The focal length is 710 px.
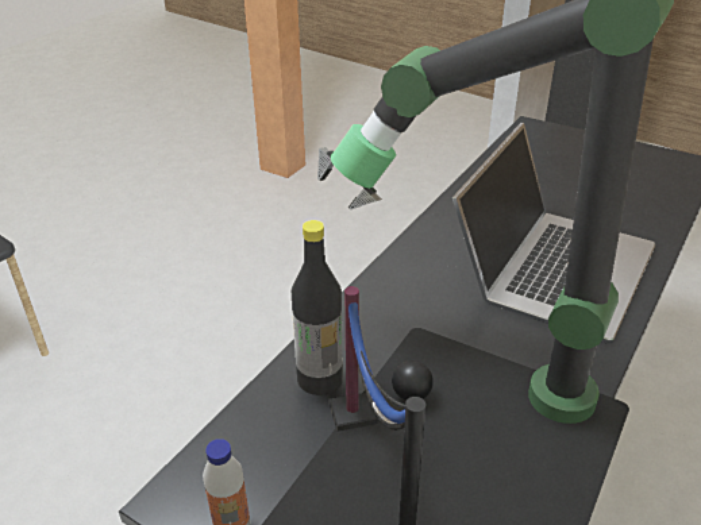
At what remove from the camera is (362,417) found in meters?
1.076

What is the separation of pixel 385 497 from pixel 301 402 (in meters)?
0.216

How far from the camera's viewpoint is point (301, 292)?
102.6cm

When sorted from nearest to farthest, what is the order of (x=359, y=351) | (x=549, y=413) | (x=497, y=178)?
(x=359, y=351), (x=549, y=413), (x=497, y=178)

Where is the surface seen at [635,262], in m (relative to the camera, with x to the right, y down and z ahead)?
(0.556, 0.000, 1.400)

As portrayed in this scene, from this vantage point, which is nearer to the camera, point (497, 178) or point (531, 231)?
point (497, 178)

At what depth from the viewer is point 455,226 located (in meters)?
1.532

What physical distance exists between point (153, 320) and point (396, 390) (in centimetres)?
170.7

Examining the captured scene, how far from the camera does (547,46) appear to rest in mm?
836

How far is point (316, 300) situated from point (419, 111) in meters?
0.307

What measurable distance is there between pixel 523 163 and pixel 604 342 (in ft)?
1.369

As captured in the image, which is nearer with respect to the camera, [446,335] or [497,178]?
[446,335]

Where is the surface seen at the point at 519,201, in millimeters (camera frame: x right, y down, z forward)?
(340, -122, 1438)

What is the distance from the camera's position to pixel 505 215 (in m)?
1.386

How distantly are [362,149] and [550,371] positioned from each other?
440mm

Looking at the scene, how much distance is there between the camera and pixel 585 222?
910 millimetres

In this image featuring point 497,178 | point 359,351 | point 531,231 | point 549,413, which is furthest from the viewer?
point 531,231

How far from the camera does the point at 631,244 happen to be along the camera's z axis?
144.8 centimetres

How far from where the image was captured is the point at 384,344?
1.230 meters

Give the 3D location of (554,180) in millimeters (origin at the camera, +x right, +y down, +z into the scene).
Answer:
(481, -194, 1688)

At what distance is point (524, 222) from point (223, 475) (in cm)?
85.9

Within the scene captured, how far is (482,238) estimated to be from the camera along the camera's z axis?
4.283ft
